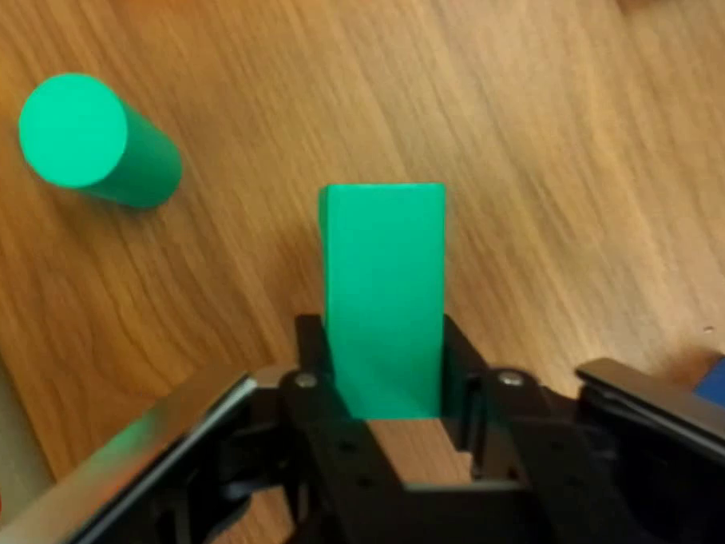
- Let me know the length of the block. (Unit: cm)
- 6 centimeters
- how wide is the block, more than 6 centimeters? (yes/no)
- no
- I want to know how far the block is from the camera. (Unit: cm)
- 15 centimeters
